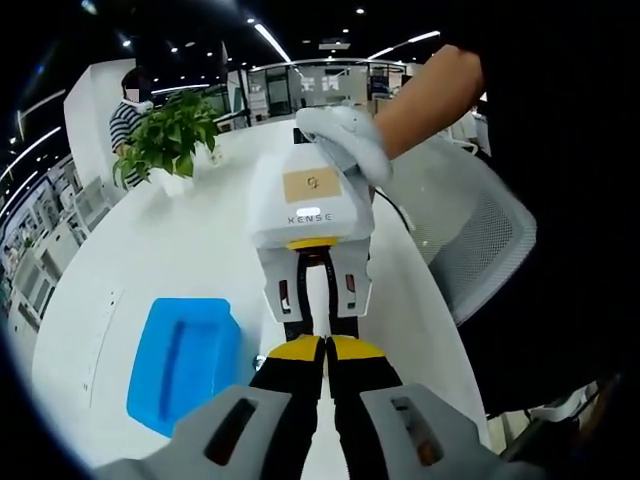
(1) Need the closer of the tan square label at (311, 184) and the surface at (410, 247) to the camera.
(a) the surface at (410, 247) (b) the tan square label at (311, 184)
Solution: (b) the tan square label at (311, 184)
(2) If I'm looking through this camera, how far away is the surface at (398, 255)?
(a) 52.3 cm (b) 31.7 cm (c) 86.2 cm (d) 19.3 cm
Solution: (b) 31.7 cm
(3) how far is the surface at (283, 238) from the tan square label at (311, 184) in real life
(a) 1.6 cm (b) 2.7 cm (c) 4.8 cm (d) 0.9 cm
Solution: (b) 2.7 cm
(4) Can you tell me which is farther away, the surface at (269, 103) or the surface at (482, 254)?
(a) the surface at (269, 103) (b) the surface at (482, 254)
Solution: (a) the surface at (269, 103)
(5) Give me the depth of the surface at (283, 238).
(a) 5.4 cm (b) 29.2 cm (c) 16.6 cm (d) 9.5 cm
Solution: (d) 9.5 cm
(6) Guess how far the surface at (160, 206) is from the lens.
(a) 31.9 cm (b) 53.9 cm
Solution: (b) 53.9 cm
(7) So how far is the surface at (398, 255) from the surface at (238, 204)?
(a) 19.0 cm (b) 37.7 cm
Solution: (b) 37.7 cm
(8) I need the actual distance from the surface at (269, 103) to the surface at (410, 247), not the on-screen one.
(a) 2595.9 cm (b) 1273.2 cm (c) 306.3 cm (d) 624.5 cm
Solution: (d) 624.5 cm
